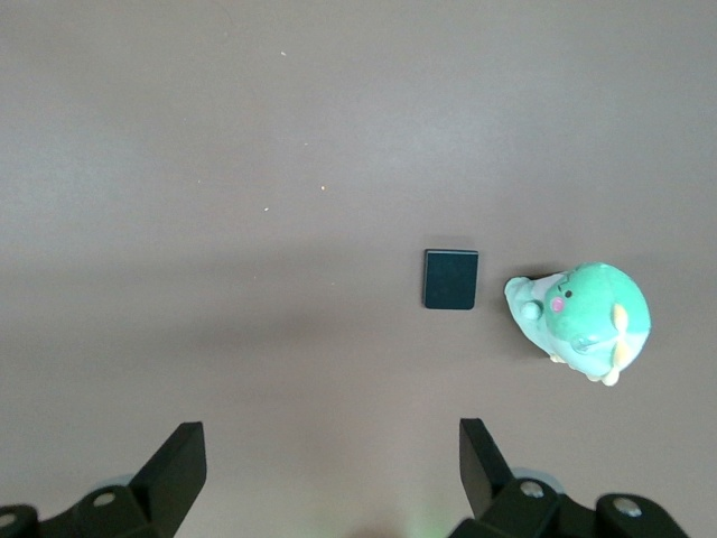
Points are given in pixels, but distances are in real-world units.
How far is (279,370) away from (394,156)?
1.145 ft

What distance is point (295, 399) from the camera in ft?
2.13

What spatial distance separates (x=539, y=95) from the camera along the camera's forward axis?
56.3 centimetres

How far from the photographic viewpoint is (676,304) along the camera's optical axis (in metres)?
0.61

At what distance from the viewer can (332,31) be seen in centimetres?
55.2

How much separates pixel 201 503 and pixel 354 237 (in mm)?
493

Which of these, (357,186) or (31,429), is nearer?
(357,186)

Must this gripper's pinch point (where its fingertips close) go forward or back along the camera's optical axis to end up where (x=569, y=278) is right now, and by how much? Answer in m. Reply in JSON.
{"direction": "forward", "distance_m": 0.309}

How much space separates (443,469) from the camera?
2.200ft

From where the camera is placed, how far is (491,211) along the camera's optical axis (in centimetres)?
59.4

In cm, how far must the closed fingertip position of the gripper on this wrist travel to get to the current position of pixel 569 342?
38.0

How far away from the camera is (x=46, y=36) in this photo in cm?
55.7

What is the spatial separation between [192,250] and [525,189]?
0.47 meters

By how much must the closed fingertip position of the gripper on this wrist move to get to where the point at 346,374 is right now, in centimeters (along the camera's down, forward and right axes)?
(9.4, 47.8, -1.1)

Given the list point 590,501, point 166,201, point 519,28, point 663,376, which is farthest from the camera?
point 590,501

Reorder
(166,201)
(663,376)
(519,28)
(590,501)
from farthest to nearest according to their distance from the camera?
(590,501)
(663,376)
(166,201)
(519,28)

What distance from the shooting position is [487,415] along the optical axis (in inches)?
25.68

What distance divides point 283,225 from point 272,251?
4.0 centimetres

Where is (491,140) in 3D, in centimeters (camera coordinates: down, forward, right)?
(-17.3, 57.5, 17.3)

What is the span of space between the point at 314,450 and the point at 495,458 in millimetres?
600

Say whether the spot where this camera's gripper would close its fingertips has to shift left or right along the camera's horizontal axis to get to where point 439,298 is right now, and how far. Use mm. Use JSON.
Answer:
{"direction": "right", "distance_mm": 121}

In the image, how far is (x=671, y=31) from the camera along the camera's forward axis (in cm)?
54.5

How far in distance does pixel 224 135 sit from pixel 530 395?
0.57 metres

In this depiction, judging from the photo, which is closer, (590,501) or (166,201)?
(166,201)

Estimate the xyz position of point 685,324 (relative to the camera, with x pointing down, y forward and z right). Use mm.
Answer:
(78, 620, 467)

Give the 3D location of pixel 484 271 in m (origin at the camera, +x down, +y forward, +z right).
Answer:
(0.001, 0.610, 0.173)

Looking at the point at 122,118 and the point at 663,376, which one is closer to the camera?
the point at 122,118
